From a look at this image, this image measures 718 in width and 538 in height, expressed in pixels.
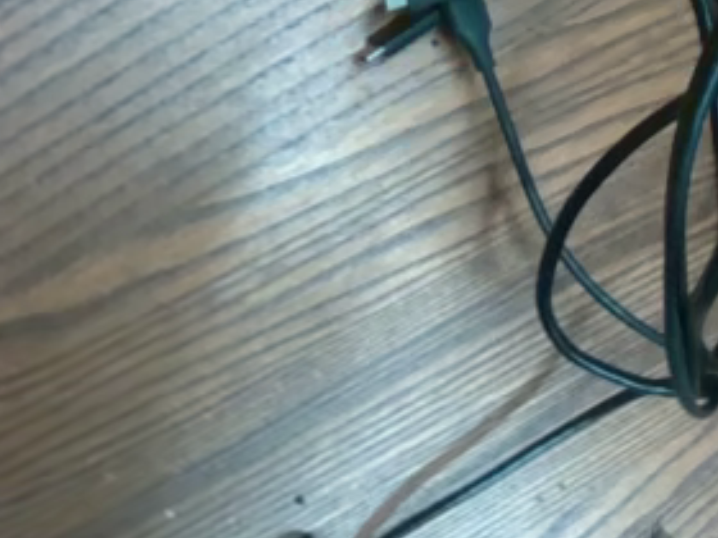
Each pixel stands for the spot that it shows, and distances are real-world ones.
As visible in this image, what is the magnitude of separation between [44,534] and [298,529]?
78 mm

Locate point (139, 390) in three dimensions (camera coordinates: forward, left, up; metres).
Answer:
(0.275, 0.067, -0.038)

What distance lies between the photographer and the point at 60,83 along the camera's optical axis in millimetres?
260

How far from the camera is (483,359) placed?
0.29 m

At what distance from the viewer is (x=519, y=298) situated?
29.4 cm

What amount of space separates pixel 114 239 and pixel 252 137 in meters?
0.05

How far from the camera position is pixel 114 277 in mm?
269

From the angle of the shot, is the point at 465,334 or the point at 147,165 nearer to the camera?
the point at 147,165

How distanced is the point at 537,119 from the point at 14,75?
16.2 centimetres

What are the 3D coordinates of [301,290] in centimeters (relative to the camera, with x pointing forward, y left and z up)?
(28.0, 1.8, -0.7)

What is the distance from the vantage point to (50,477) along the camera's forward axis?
0.27 metres

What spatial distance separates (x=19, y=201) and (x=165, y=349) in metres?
0.06

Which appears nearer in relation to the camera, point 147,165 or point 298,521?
point 147,165

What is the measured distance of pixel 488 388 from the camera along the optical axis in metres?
0.30

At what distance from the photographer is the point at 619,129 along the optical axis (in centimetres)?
29.2

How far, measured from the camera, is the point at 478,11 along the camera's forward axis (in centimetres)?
27.2

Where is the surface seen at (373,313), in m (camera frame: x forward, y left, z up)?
(0.285, -0.006, -0.015)

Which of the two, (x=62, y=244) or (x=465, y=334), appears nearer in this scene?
(x=62, y=244)

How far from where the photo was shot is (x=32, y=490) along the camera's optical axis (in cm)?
27.4

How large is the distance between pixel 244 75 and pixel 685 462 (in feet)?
0.72

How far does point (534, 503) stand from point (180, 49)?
0.653 ft
